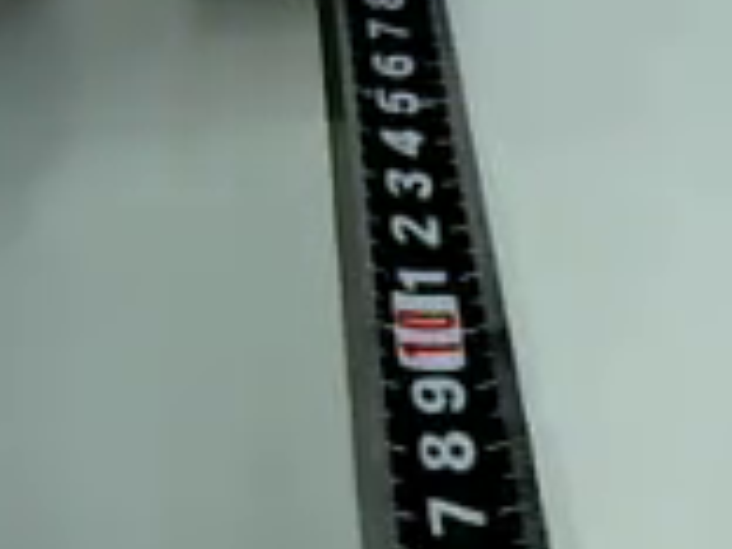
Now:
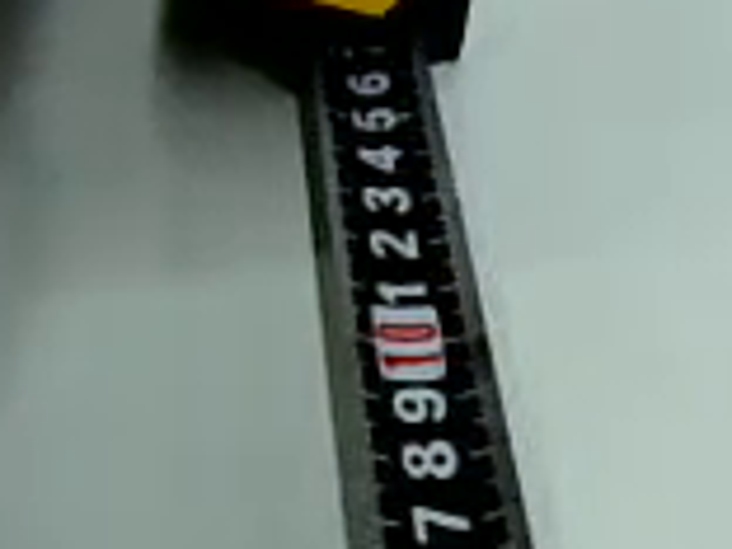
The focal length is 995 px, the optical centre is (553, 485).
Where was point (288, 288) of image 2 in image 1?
[303, 159]
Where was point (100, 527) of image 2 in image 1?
[105, 368]
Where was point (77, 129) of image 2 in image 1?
[104, 20]
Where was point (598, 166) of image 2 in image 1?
[593, 57]
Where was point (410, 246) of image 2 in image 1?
[412, 113]
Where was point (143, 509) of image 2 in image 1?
[147, 351]
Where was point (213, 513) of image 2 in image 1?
[213, 354]
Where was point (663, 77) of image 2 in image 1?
out of view
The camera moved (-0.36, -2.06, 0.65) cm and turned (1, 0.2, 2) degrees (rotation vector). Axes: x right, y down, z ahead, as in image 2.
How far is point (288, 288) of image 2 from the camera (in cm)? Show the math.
Same point in image 1: (303, 159)
Lens distortion: too large to triangulate
Depth ≈ 15.8 cm
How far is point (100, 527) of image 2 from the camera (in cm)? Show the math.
Same point in image 1: (105, 368)
Lens distortion: too large to triangulate
Depth ≈ 14.5 cm
